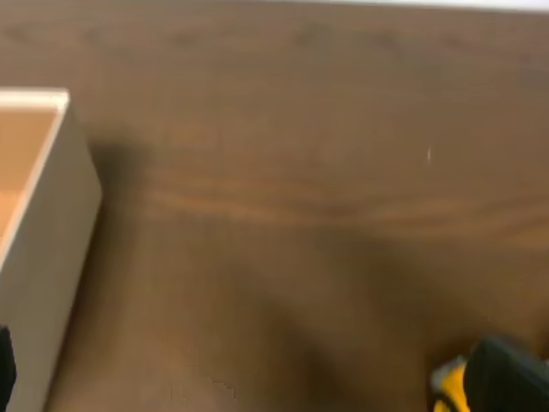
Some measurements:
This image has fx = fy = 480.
The 3D distance between the surface at (73,21) and the small yellow toy @ (450,403) comes to 536 mm.
The range from the camera to the surface at (73,21) is 534 mm.
Of the surface at (387,190) and the small yellow toy @ (450,403), the camera is farther from the surface at (387,190).
The distance between the lens and the surface at (47,279) is 264 mm.
Relative to the camera, the surface at (292,212) sits at a depth of 373 mm.
Relative to the camera, the surface at (190,272) sits at a depth of 334 mm.
The straight-line distance between the surface at (387,190) and the surface at (292,212) is 81 mm.
